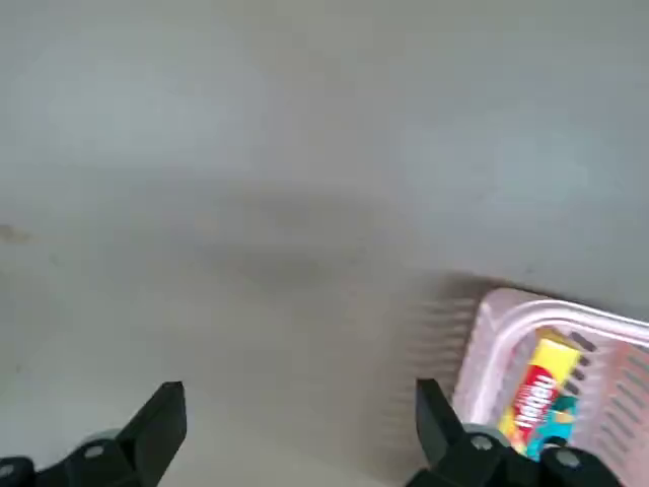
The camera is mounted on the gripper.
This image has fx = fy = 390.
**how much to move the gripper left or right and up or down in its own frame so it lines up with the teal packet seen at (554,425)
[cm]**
You'd move 25.7 cm to the right and 17.3 cm down.

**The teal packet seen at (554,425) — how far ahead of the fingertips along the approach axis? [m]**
Looks like 0.252 m.

